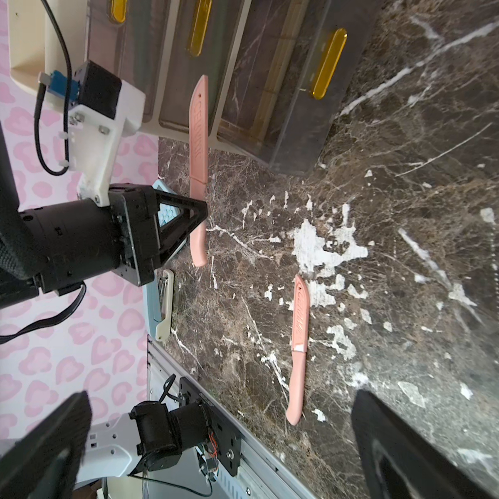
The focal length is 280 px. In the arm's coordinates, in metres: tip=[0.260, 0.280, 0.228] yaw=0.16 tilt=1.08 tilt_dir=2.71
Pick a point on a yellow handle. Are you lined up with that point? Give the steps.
Yellow handle: pixel (337, 40)
Spot straight below the gripper: (459, 332)
Offset right in the image: about -0.053 m
Offset up in the image: about 0.221 m
Image right, in the arm's axes = (cos(yaw), sin(yaw)) = (cos(0.16), sin(0.16)) = (0.987, 0.159)
Image up, in the arm's axes = (-sin(yaw), cos(yaw)) = (-0.159, 0.987)
Move = offset right * image right + offset up * image up = -0.053 * (0.987, 0.159) + 0.221 * (-0.159, 0.987) = (-0.087, 0.210) m
Goal = tip + move = (0.260, 0.280) + (-0.087, 0.210) = (0.173, 0.490) m
Distance to move = sqrt((-0.087)^2 + 0.210^2) = 0.227 m
Lined up (within 0.02 m)? 0.227 >= 0.02, so no
